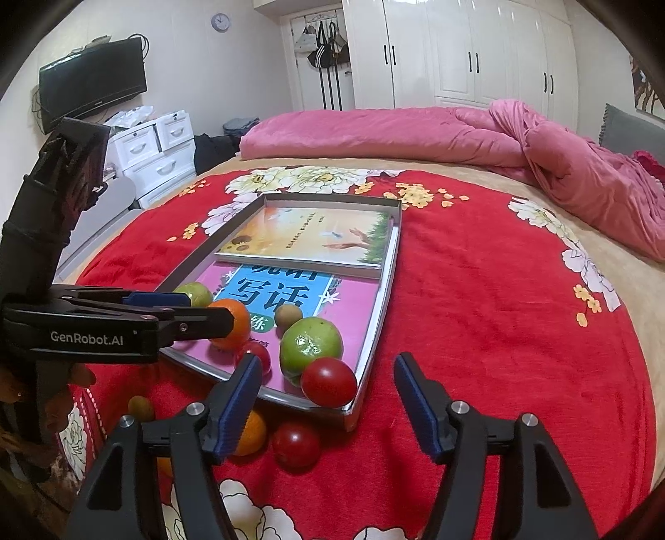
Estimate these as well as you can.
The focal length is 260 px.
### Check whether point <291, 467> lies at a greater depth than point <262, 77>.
No

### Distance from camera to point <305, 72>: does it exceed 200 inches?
No

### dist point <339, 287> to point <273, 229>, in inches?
Looks like 5.8 inches.

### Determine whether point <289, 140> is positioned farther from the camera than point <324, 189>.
Yes

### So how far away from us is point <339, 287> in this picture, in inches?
Depth: 9.9 inches.

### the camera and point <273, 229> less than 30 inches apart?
Yes

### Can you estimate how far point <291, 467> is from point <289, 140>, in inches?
That's roughly 32.2 inches.

